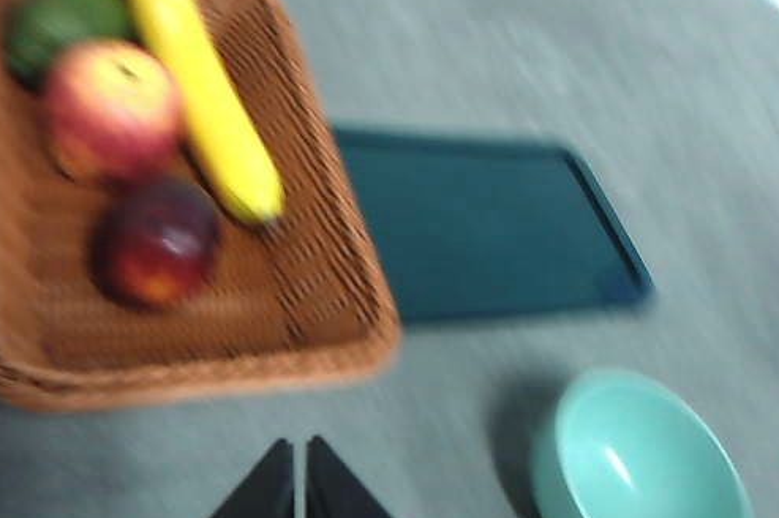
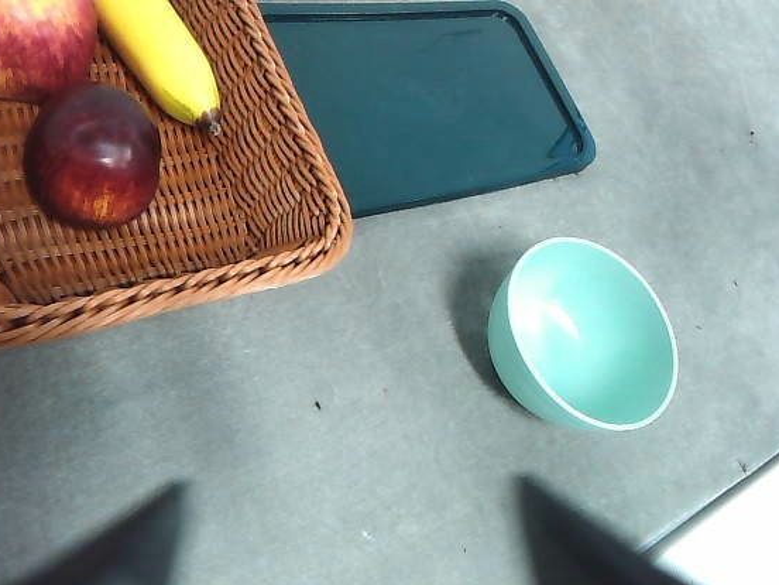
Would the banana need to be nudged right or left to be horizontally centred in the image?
right
